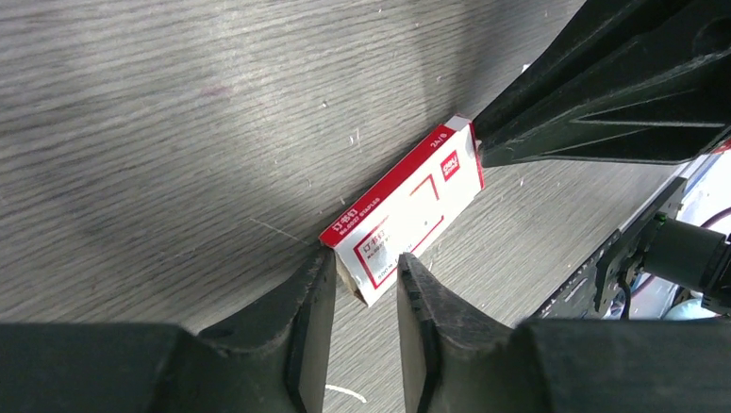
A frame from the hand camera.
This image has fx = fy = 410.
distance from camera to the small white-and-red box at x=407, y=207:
15.4 centimeters
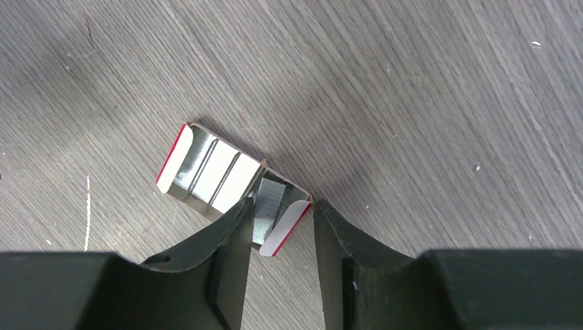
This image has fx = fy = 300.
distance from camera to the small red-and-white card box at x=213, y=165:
15.2 centimeters
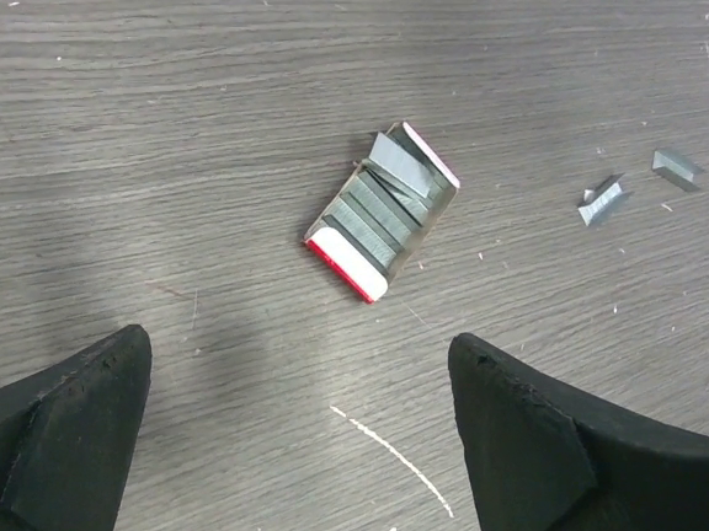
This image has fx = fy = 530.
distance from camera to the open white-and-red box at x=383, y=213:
22.4 centimeters
